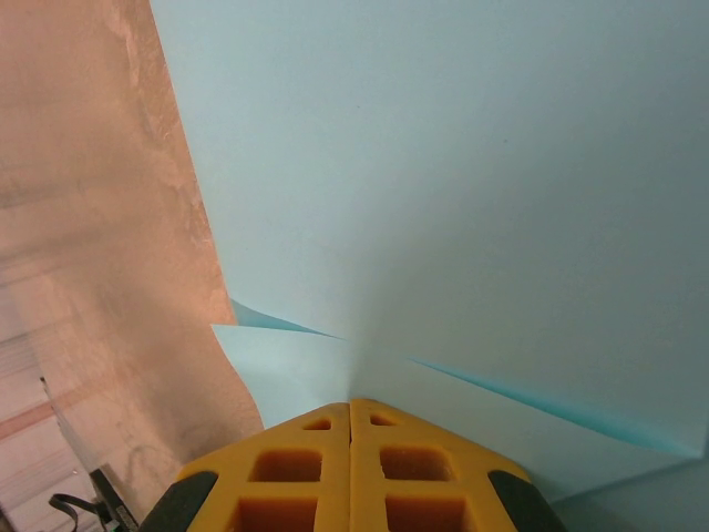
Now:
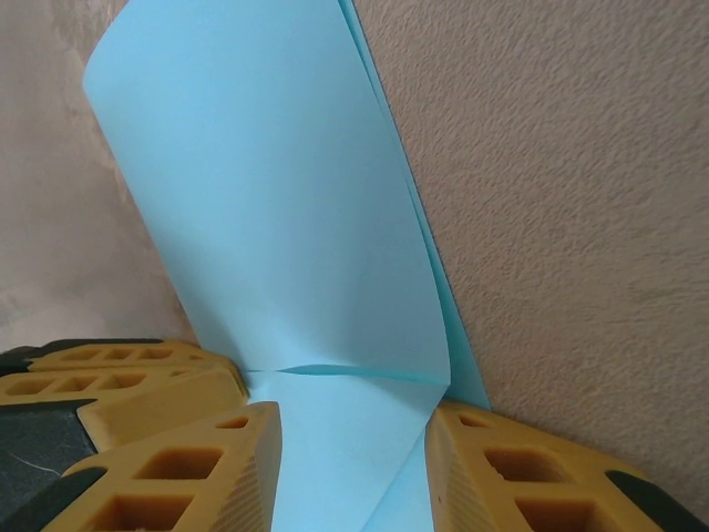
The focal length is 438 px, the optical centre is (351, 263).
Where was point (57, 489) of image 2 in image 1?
on the gripper
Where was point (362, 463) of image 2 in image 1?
hidden
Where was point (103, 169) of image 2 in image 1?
[113, 35]
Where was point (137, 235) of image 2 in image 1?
[149, 130]
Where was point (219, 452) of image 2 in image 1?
on the gripper
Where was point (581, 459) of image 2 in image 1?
on the gripper
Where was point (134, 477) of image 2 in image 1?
on the gripper
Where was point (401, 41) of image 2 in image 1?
out of view
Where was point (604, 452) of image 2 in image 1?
on the gripper
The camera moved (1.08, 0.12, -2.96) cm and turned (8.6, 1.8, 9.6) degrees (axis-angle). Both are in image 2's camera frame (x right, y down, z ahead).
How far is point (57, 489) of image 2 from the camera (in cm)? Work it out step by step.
Match in image 1: it moves with the camera, so can't triangulate
Depth: about 6.0 cm
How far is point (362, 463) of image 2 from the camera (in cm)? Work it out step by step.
Match in image 1: hidden, so can't triangulate
Depth: about 11.2 cm
